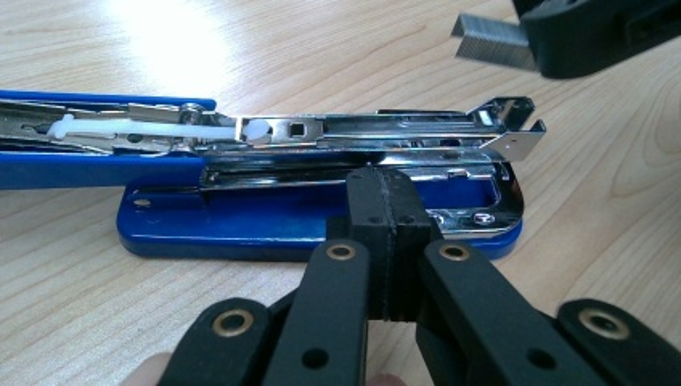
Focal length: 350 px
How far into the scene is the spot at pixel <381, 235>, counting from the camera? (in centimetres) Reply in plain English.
I'd say 6.6 centimeters.
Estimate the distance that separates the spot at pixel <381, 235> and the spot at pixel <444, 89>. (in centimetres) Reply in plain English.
Approximately 12.8 centimeters.
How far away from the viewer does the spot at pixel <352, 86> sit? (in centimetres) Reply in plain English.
The camera is 16.5 centimeters from the spot at pixel <352, 86>.
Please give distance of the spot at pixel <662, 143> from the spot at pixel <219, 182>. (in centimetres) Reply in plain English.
About 19.8 centimeters apart.
